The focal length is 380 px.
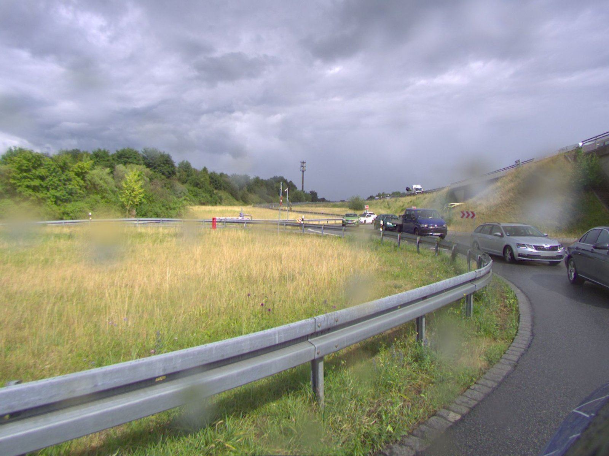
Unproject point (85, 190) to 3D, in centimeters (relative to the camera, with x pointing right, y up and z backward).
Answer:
(-2858, 471, -4749)

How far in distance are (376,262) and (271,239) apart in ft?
36.7

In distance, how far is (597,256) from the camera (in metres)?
8.59

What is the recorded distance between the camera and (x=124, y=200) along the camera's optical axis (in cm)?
4971

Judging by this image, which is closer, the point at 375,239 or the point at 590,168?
the point at 375,239

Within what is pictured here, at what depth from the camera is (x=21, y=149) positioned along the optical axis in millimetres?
50358

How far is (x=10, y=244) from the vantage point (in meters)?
20.7

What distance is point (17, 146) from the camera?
50.4m

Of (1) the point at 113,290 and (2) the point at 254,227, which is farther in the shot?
(2) the point at 254,227

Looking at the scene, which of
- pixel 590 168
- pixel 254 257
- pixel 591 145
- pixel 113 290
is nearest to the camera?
pixel 113 290

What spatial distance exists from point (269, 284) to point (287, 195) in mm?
28655

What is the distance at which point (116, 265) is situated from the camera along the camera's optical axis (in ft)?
48.2

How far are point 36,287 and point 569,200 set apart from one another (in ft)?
107

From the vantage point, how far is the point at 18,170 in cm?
4464

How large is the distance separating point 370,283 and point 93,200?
47.5m

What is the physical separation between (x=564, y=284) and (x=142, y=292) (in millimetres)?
10185

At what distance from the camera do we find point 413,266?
12.8m

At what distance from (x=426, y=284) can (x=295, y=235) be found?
58.5 ft

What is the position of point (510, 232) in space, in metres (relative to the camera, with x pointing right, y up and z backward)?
(8.03, -0.17, -15.28)

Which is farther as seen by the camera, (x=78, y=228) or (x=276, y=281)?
(x=78, y=228)

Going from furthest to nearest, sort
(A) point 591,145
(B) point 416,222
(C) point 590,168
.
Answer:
1. (A) point 591,145
2. (C) point 590,168
3. (B) point 416,222

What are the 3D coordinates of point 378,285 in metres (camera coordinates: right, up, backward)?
(1.75, -1.33, -9.17)

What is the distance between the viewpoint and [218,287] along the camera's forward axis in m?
9.09
